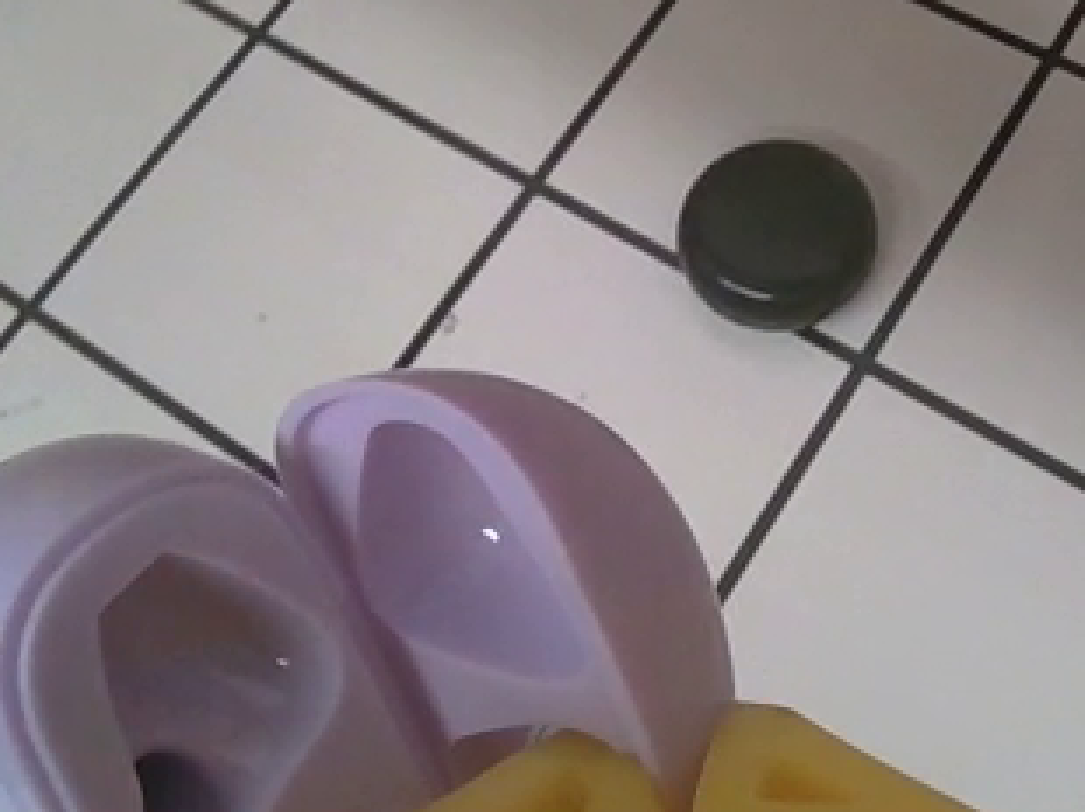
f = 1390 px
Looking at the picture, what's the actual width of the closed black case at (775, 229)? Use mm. Looks like 48mm.
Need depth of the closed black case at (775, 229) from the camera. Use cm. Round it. Maybe 34cm.
